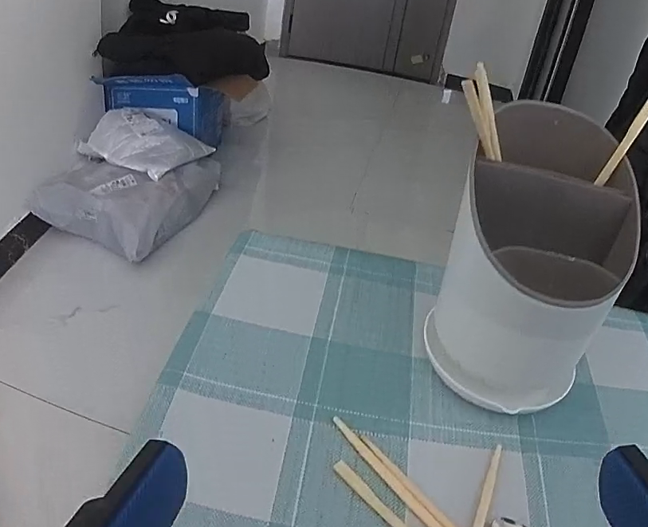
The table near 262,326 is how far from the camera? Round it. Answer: About 34 cm
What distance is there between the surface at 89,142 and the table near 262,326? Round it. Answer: About 105 cm
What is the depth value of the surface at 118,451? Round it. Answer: About 68 cm
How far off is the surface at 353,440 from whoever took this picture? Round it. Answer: About 27 cm
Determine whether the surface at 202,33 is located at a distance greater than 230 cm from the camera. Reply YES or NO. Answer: NO
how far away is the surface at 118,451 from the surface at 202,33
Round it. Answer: About 99 cm
